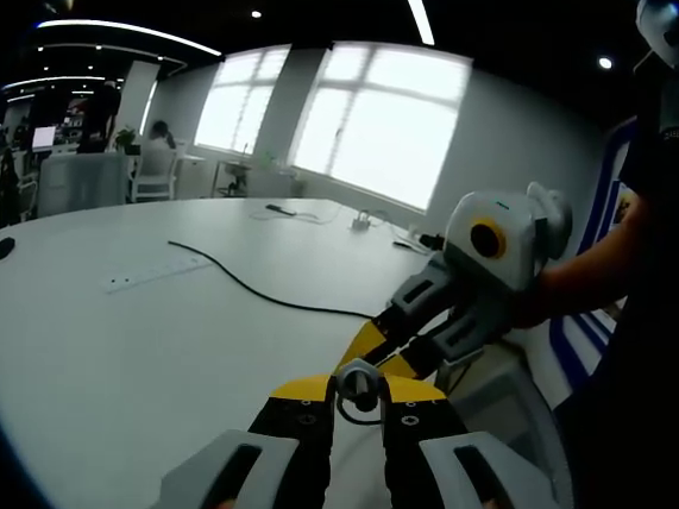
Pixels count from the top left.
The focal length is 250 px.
depth of pixel [234, 276]: 560 mm
pixel [297, 291] distance from lens: 596 mm
pixel [271, 282] observed depth: 600 mm
